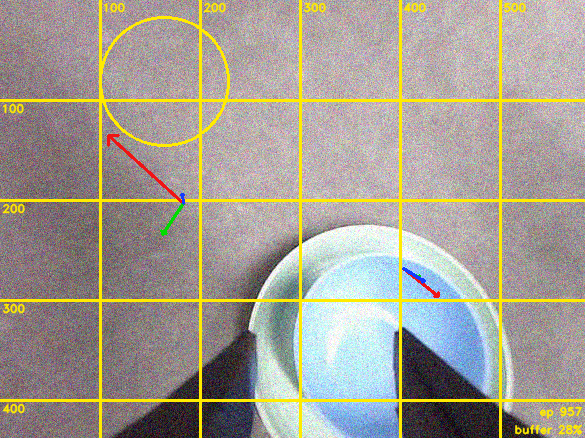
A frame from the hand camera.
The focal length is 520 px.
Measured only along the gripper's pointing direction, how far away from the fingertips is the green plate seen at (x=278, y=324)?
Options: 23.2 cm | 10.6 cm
23.2 cm
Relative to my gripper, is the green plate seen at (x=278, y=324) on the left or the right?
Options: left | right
left
